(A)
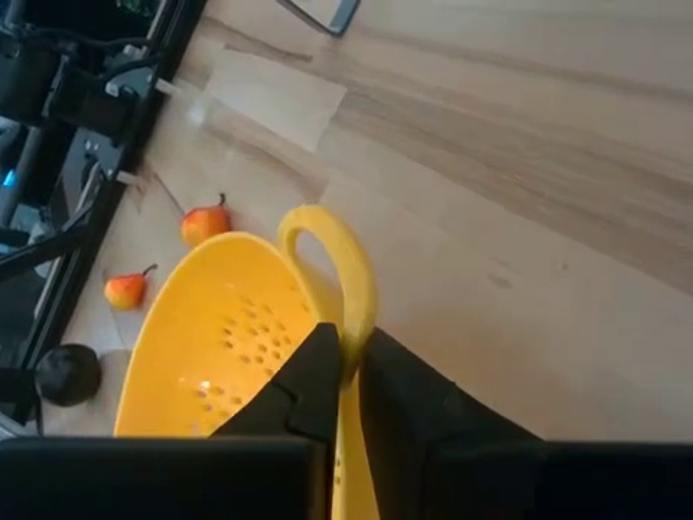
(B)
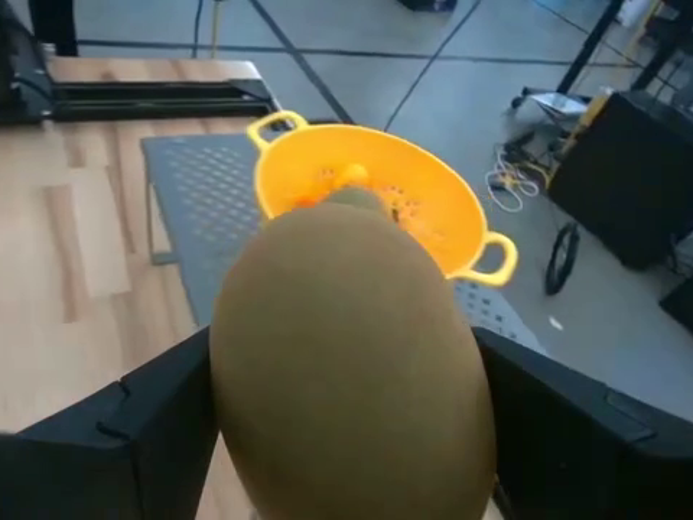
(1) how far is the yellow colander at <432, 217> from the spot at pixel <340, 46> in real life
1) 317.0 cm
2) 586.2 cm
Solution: 1
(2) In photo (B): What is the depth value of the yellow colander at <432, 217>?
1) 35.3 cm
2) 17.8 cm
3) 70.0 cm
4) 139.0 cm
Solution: 1
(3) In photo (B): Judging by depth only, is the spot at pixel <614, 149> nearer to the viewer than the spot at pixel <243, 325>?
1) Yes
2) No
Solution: 2
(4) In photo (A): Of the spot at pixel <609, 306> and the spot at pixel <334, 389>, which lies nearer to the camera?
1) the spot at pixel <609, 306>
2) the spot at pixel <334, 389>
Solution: 2
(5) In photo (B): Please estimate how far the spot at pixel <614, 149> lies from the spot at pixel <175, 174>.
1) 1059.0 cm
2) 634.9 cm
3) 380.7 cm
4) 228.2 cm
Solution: 4
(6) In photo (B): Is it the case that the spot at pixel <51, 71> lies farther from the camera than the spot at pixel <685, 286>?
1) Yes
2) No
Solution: 2
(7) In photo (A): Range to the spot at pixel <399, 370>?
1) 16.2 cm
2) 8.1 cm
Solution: 2
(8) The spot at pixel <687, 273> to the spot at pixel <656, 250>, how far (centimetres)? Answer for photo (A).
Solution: 1.0 cm
